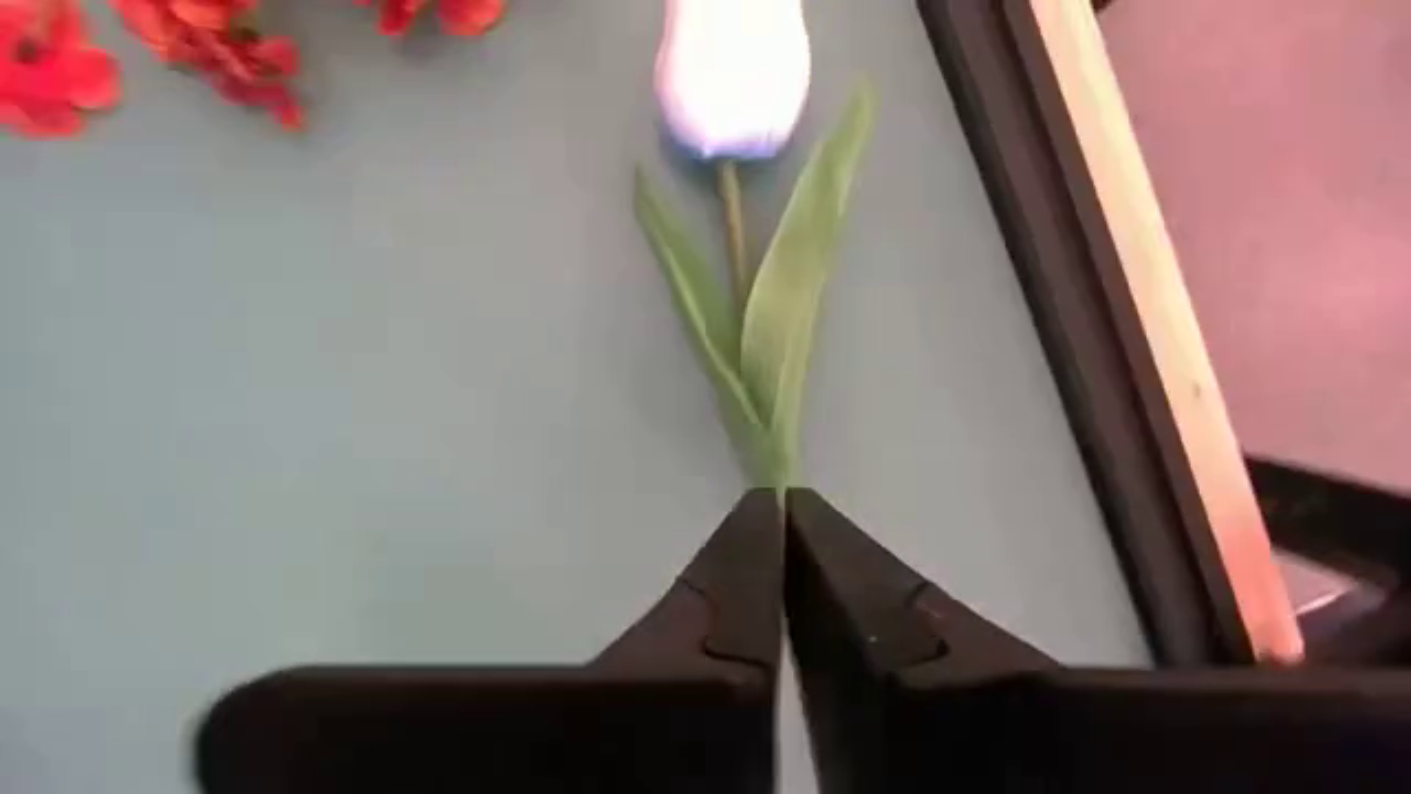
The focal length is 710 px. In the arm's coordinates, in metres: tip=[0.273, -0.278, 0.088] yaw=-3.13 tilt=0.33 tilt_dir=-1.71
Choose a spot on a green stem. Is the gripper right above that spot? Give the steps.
Green stem: pixel (728, 175)
Where the gripper would land: (741, 457)
Offset right in the image ≈ -0.004 m
Offset up in the image ≈ 0.072 m
Image right, in the arm's axes = (cos(yaw), sin(yaw)) = (cos(-3.13), sin(-3.13)) = (-1.000, -0.012)
Image up, in the arm's axes = (-sin(yaw), cos(yaw)) = (0.012, -1.000)
Move = offset right * image right + offset up * image up = -0.004 * (-1.000, -0.012) + 0.072 * (0.012, -1.000) = (0.005, -0.072) m
Goal = tip + move = (0.273, -0.278) + (0.005, -0.072) = (0.278, -0.350) m
Length of the move = sqrt(0.005^2 + (-0.072)^2) = 0.072 m
Lined up (within 0.02 m)? 0.072 >= 0.02, so no
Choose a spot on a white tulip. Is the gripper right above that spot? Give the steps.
White tulip: pixel (733, 56)
Where the gripper would land: (741, 457)
Offset right in the image ≈ -0.005 m
Offset up in the image ≈ 0.093 m
Image right, in the arm's axes = (cos(yaw), sin(yaw)) = (cos(-3.13), sin(-3.13)) = (-1.000, -0.012)
Image up, in the arm's axes = (-sin(yaw), cos(yaw)) = (0.012, -1.000)
Move = offset right * image right + offset up * image up = -0.005 * (-1.000, -0.012) + 0.093 * (0.012, -1.000) = (0.006, -0.093) m
Goal = tip + move = (0.273, -0.278) + (0.006, -0.093) = (0.279, -0.371) m
Length of the move = sqrt(0.006^2 + (-0.093)^2) = 0.093 m
Lined up (within 0.02 m)? 0.093 >= 0.02, so no
